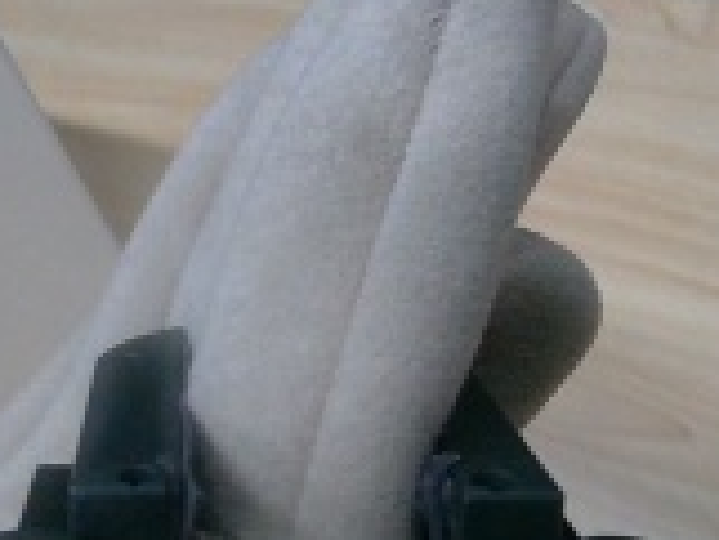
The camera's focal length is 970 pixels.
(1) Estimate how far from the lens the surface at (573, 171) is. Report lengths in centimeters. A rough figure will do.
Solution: 35 centimeters.
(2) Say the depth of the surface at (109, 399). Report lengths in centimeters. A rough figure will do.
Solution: 9 centimeters.
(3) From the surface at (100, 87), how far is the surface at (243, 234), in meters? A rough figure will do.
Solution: 0.41 meters.
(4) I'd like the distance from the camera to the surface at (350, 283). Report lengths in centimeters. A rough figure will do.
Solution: 9 centimeters.
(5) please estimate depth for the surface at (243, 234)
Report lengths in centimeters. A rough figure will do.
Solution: 9 centimeters.
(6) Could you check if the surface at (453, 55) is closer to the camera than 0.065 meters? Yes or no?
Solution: No.
